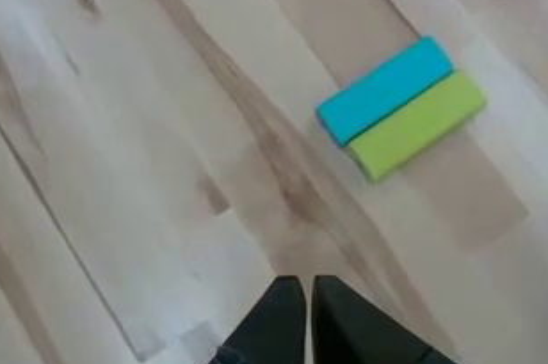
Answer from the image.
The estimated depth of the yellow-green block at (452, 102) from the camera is 310 mm.
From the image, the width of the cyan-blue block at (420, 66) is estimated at 24 mm.
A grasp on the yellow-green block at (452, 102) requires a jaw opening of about 25 mm.
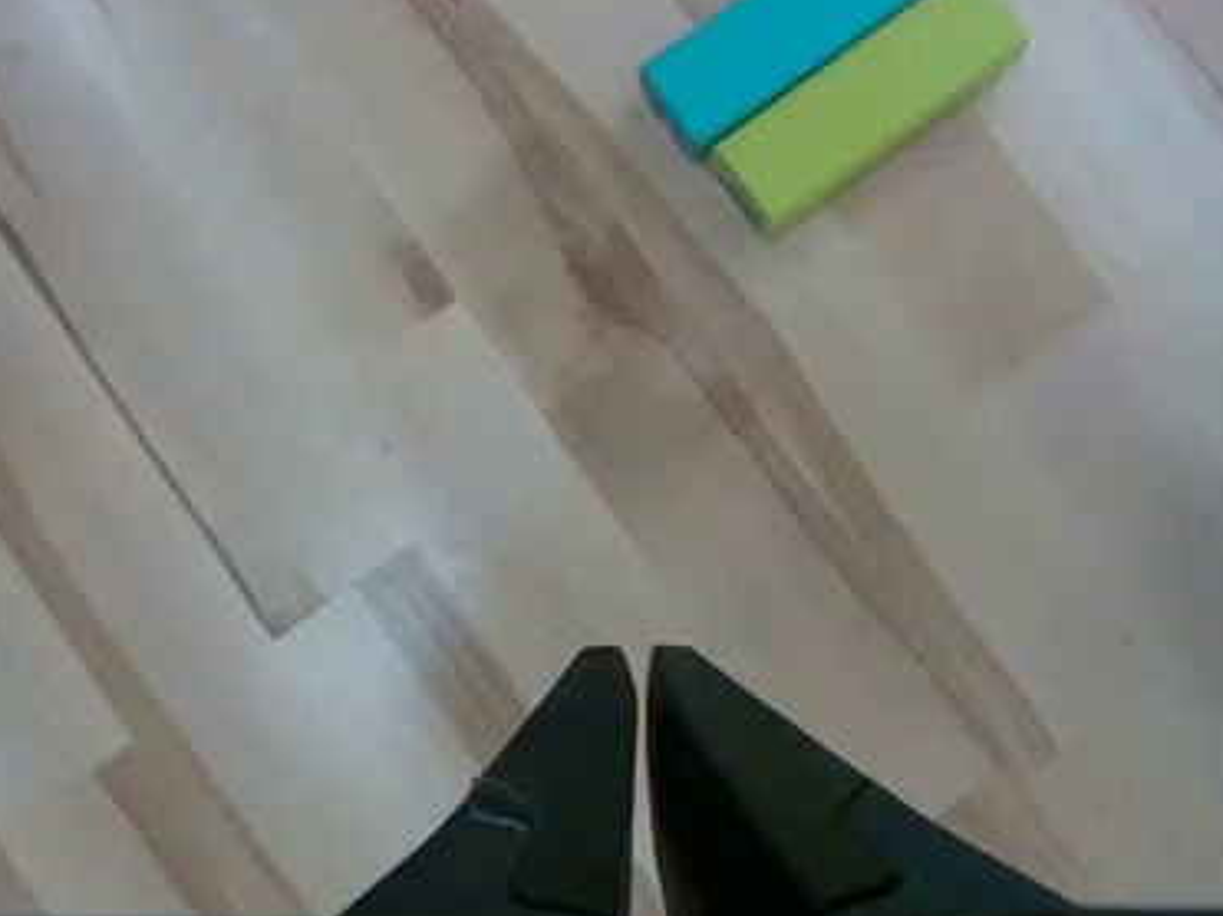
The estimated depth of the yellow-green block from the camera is 252 mm.
